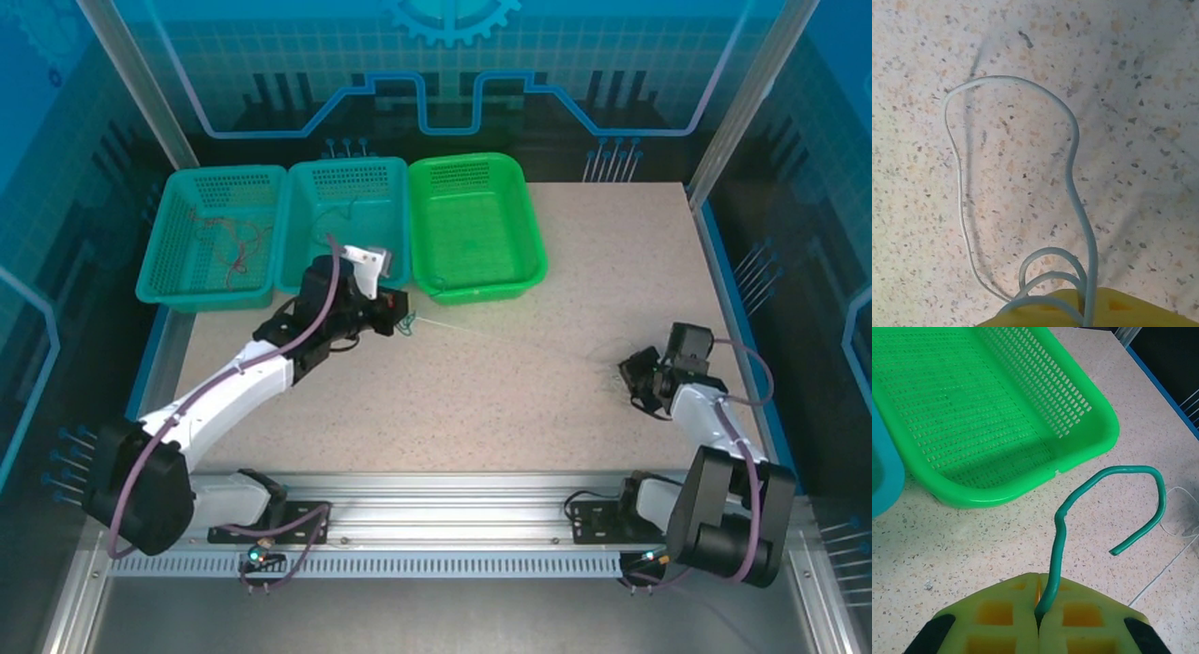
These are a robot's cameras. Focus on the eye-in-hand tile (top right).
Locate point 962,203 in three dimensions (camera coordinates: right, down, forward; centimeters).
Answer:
(-3.2, 1.8, 16.6)

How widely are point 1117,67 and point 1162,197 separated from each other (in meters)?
0.041

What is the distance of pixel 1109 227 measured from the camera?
0.119m

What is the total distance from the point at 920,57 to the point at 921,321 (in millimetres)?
142

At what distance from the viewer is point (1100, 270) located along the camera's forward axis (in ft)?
0.411

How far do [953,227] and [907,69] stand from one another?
2.93 inches

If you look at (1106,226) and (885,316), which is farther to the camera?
(885,316)

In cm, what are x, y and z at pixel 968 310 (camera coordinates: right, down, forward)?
(-3.2, 7.1, 17.9)

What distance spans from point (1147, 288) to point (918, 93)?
127 mm

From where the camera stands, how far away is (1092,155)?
0.389 ft

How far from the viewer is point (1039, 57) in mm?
125

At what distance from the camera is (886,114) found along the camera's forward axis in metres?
0.190

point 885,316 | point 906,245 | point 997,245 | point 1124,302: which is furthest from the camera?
point 885,316

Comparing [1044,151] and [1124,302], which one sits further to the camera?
[1044,151]

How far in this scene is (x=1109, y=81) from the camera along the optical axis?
0.361ft

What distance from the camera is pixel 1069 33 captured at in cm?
11.6

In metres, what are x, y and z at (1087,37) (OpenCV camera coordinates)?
(0.016, -0.039, 0.112)

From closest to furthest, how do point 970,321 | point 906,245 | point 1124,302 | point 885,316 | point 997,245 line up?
point 1124,302 → point 997,245 → point 970,321 → point 906,245 → point 885,316

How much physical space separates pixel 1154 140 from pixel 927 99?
0.347 ft

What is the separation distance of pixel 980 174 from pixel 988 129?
0.020 meters

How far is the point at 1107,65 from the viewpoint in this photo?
109 mm

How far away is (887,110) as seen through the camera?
189 mm

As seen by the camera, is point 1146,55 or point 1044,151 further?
point 1044,151
